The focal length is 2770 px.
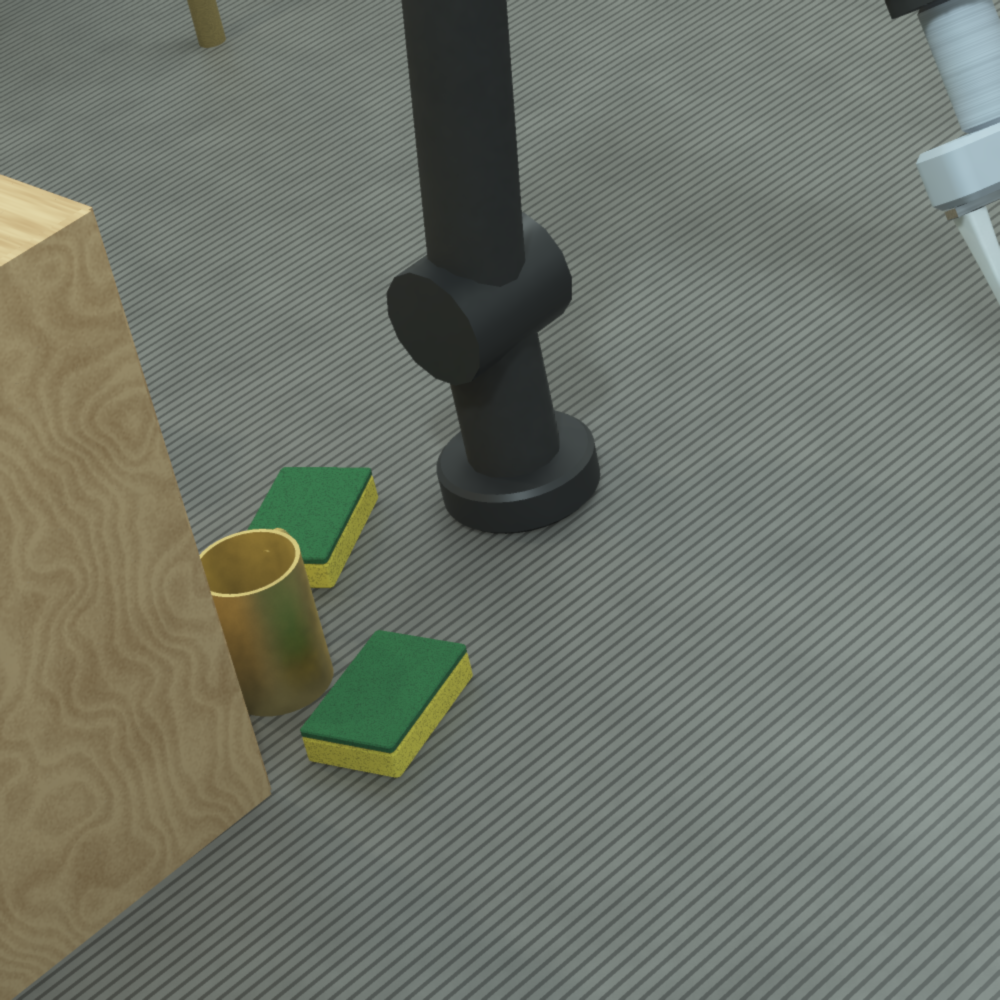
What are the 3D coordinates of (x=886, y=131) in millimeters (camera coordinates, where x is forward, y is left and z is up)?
(2391, -333, 318)

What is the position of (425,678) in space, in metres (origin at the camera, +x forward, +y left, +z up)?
(1.841, 0.049, -0.119)

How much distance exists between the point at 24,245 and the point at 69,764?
1.083 ft

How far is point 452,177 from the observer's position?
6.068ft

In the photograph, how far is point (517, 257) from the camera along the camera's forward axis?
6.272 feet

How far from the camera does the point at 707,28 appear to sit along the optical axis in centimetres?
261.8

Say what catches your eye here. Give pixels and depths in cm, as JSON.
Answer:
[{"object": "mug", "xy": [268, 620], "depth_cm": 184.0}]

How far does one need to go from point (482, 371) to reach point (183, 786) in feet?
1.23

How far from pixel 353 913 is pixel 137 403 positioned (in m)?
0.34

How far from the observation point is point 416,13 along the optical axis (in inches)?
69.89

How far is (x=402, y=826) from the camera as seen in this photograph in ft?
5.80

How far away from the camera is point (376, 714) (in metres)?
1.82

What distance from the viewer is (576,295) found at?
7.425ft

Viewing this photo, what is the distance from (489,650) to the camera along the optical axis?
1899 millimetres

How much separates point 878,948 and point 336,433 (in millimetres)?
727

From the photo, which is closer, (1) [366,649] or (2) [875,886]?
(2) [875,886]

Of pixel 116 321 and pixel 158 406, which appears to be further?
pixel 158 406
